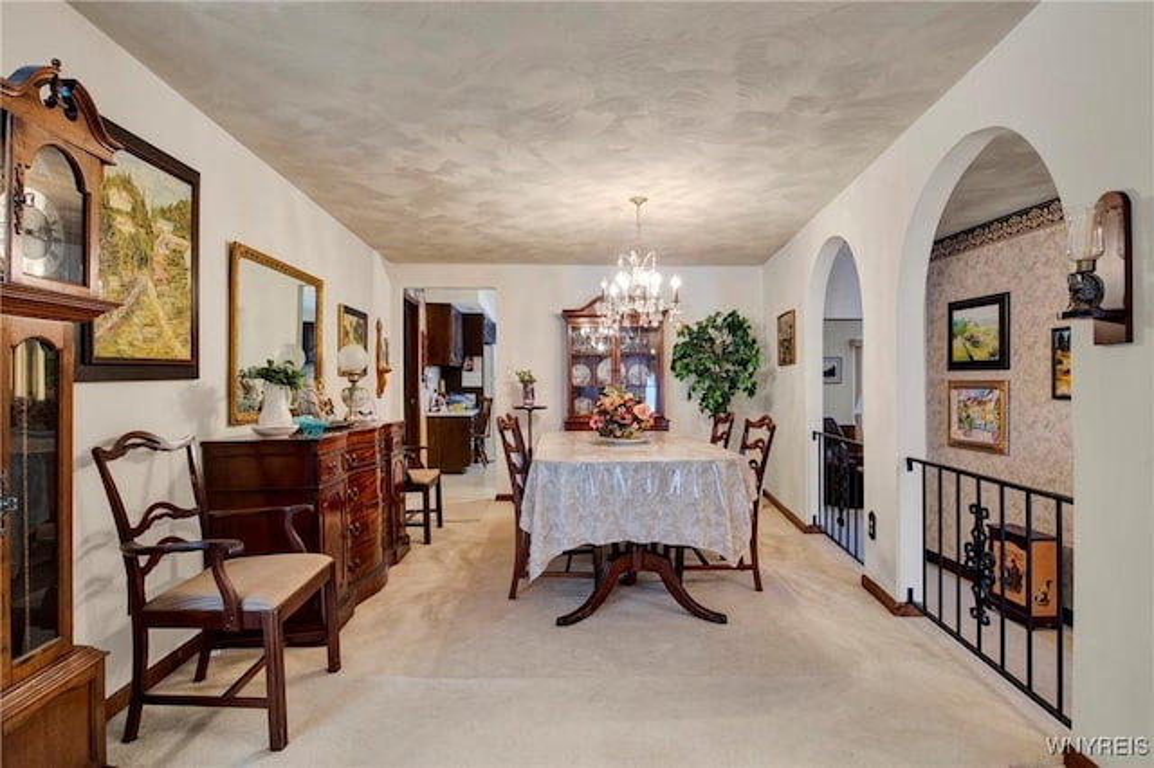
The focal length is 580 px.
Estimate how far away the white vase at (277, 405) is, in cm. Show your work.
Edges: (274, 384), (274, 427)
Physical size ≈ 20.7 cm
Apparent size = 427 - 384 = 43 px
Depth = focal length · physical size / apparent size = 580 · 20.7 / 43 = 279.2 cm
